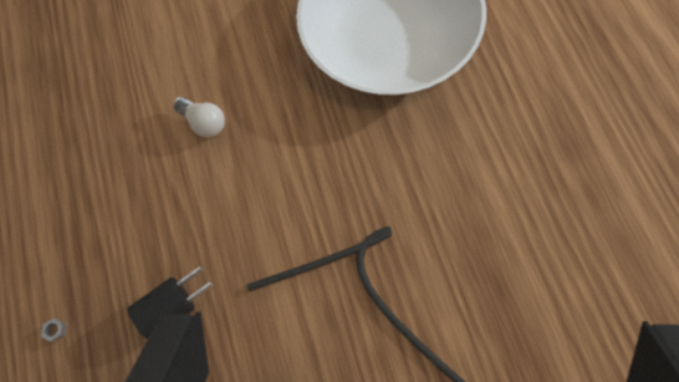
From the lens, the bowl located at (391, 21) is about 437 millimetres away.
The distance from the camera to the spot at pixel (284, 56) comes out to 439 millimetres.
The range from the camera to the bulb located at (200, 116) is 399 millimetres.
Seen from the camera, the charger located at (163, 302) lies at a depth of 358 millimetres.
